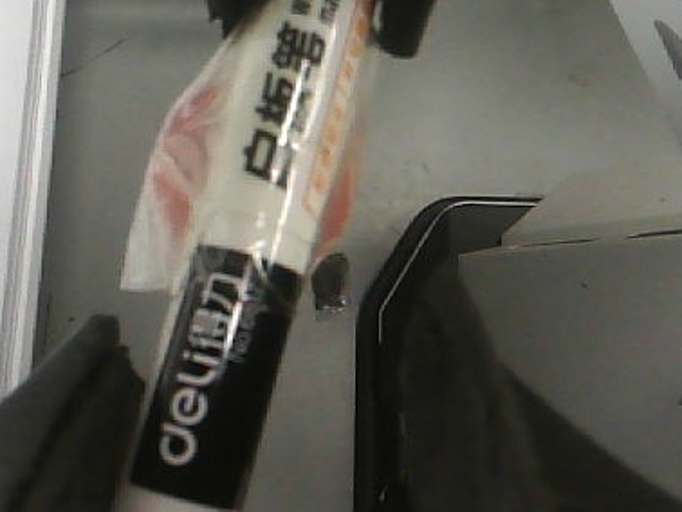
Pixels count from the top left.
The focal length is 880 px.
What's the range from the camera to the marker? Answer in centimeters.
11.5 cm
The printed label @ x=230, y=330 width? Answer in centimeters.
1.3 cm
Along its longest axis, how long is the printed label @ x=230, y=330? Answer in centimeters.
2.9 cm
